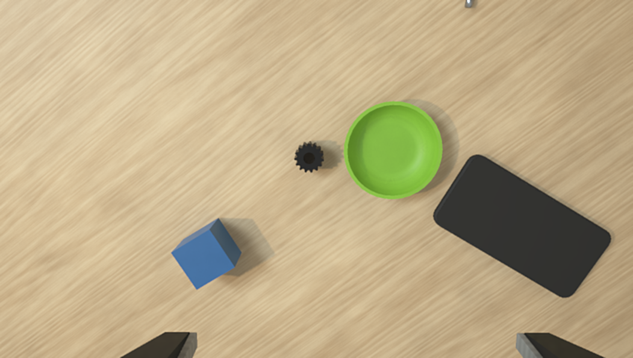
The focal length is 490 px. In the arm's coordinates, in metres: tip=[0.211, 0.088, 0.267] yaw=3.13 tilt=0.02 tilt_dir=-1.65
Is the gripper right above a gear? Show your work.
Gear: at (306, 162)
Going straight down, the gripper lands at: (329, 166)
Error right in the picture ≈ -0.019 m
Error up in the picture ≈ 0.006 m
Picture right, in the arm's axes = (cos(yaw), sin(yaw)) = (cos(3.13), sin(3.13)) = (-1.000, 0.012)
Picture up, in the arm's axes = (-sin(yaw), cos(yaw)) = (-0.012, -1.000)
Move = error right × picture right + error up × picture up = -0.019 × (-1.000, 0.012) + 0.006 × (-0.012, -1.000) = (0.019, -0.006) m
New position = tip + move = (0.211, 0.088) + (0.019, -0.006) = (0.230, 0.082) m
Distance to move = √(0.019² + (-0.006)²) = 0.01992 m
Lined up (within 0.02 m)? 0.01992 < 0.02, so yes
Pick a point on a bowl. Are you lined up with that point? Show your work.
Bowl: at (393, 150)
Going straight down, the gripper lands at: (329, 166)
Error right in the picture ≈ 0.055 m
Error up in the picture ≈ 0.016 m
Picture right, in the arm's axes = (cos(yaw), sin(yaw)) = (cos(3.13), sin(3.13)) = (-1.000, 0.012)
Picture up, in the arm's axes = (-sin(yaw), cos(yaw)) = (-0.012, -1.000)
Move = error right × picture right + error up × picture up = 0.055 × (-1.000, 0.012) + 0.016 × (-0.012, -1.000) = (-0.055, -0.015) m
New position = tip + move = (0.211, 0.088) + (-0.055, -0.015) = (0.156, 0.073) m
Distance to move = √((-0.055)² + (-0.015)²) = 0.057 m
Lined up (within 0.02 m)? 0.057 ≥ 0.02, so no
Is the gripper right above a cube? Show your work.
Cube: at (207, 253)
Going straight down, the gripper lands at: (329, 166)
Error right in the picture ≈ -0.100 m
Error up in the picture ≈ -0.067 m
Picture right, in the arm's axes = (cos(yaw), sin(yaw)) = (cos(3.13), sin(3.13)) = (-1.000, 0.012)
Picture up, in the arm's axes = (-sin(yaw), cos(yaw)) = (-0.012, -1.000)
Move = error right × picture right + error up × picture up = -0.100 × (-1.000, 0.012) + (-0.067) × (-0.012, -1.000) = (0.101, 0.066) m
New position = tip + move = (0.211, 0.088) + (0.101, 0.066) = (0.312, 0.154) m
Distance to move = √(0.101² + 0.066²) = 0.121 m
Lined up (within 0.02 m)? 0.121 ≥ 0.02, so no
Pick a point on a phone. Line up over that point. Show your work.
Phone: at (521, 226)
Going straight down, the gripper lands at: (329, 166)
Error right in the picture ≈ 0.168 m
Error up in the picture ≈ -0.050 m
Picture right, in the arm's axes = (cos(yaw), sin(yaw)) = (cos(3.13), sin(3.13)) = (-1.000, 0.012)
Picture up, in the arm's axes = (-sin(yaw), cos(yaw)) = (-0.012, -1.000)
Move = error right × picture right + error up × picture up = 0.168 × (-1.000, 0.012) + (-0.050) × (-0.012, -1.000) = (-0.167, 0.052) m
New position = tip + move = (0.211, 0.088) + (-0.167, 0.052) = (0.044, 0.140) m
Distance to move = √((-0.167)² + 0.052²) = 0.175 m
Already lined up (within 0.02 m)? 0.175 ≥ 0.02, so no
